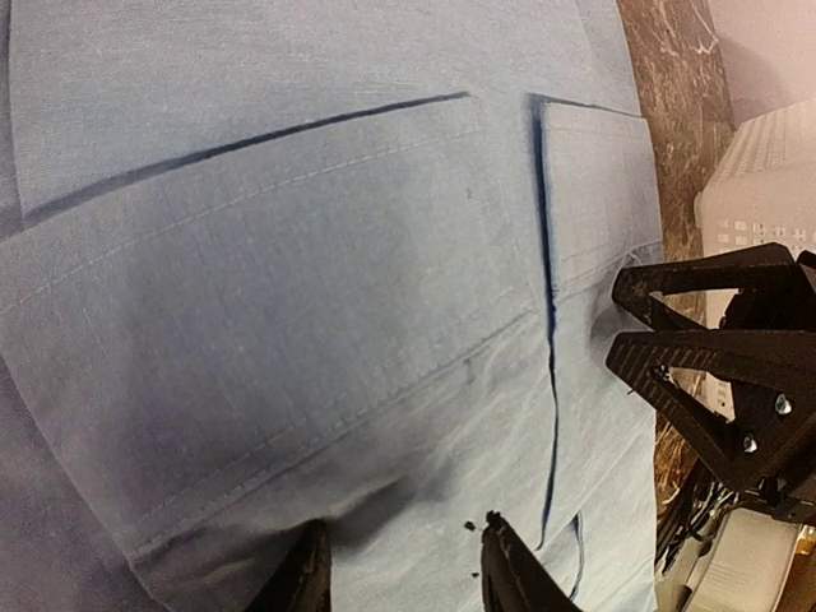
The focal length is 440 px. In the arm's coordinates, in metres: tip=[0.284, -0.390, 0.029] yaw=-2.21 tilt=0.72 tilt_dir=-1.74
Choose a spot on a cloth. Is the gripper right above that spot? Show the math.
Cloth: at (290, 306)
Spot straight below the gripper: (385, 523)
Offset right in the picture ≈ -0.020 m
Offset up in the picture ≈ 0.055 m
Picture right, in the arm's axes = (cos(yaw), sin(yaw)) = (cos(-2.21), sin(-2.21)) = (-0.597, -0.803)
Picture up, in the arm's axes = (-sin(yaw), cos(yaw)) = (0.803, -0.597)
Move = offset right · picture right + offset up · picture up = -0.020 · (-0.597, -0.803) + 0.055 · (0.803, -0.597) = (0.056, -0.017) m
Goal = tip + move = (0.284, -0.390) + (0.056, -0.017) = (0.340, -0.407) m
Length of the move = √(0.056² + (-0.017)²) = 0.059 m
Lined up (within 0.02 m)? 0.059 ≥ 0.02, so no
